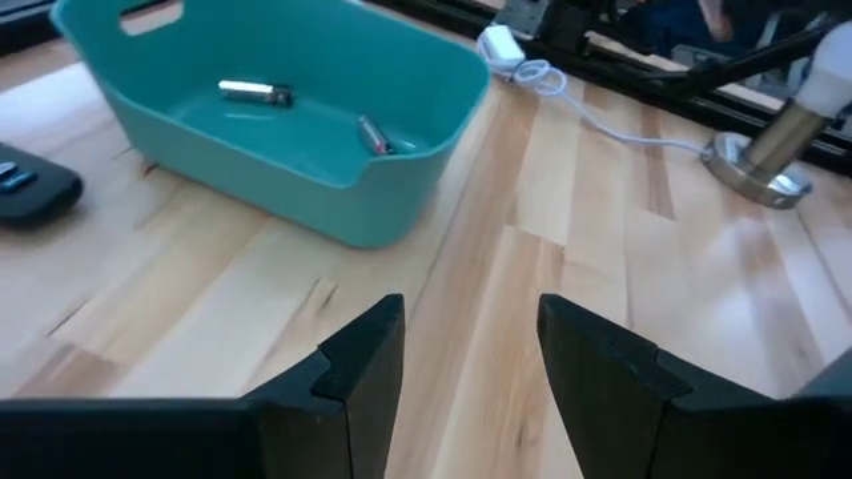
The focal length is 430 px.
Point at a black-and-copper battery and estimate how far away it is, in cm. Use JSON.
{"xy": [249, 92], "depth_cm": 30.7}
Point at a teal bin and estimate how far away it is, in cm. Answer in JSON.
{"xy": [365, 65], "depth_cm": 29.2}
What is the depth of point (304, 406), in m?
0.057
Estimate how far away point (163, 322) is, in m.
0.190
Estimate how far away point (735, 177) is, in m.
0.391
